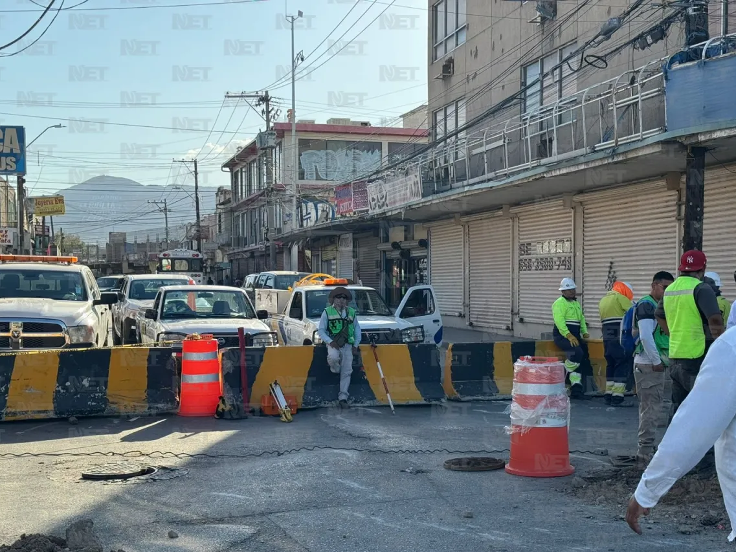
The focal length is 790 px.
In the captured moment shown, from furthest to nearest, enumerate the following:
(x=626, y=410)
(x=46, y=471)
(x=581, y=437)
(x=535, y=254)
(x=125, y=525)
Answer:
(x=535, y=254)
(x=626, y=410)
(x=581, y=437)
(x=46, y=471)
(x=125, y=525)

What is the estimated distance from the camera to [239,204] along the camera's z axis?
2510 inches

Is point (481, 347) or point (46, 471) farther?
point (481, 347)

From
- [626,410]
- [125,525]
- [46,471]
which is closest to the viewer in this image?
[125,525]

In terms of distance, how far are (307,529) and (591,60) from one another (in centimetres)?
1624

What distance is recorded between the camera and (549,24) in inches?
824

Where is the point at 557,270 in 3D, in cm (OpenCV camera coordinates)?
(490, -13, 2042)

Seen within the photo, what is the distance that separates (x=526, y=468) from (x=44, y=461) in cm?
485

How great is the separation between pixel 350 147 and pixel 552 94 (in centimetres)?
3121

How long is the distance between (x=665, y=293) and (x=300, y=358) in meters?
5.68

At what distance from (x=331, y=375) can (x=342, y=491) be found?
4.76m

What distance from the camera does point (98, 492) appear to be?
6.88 m

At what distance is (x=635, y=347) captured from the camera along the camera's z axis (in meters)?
8.13

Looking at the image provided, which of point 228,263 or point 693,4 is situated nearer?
point 693,4

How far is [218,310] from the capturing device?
14168 millimetres

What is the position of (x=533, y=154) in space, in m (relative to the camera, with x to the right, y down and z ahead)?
(4.09, -3.00, 19.45)

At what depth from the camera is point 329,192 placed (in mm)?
43656

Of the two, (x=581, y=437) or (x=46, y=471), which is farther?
(x=581, y=437)

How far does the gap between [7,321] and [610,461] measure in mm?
8476

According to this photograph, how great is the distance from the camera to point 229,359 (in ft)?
36.0

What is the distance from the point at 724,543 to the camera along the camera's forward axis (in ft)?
17.7

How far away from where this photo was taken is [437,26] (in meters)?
29.0

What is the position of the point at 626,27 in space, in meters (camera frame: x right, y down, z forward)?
(5.86, -5.63, 17.82)
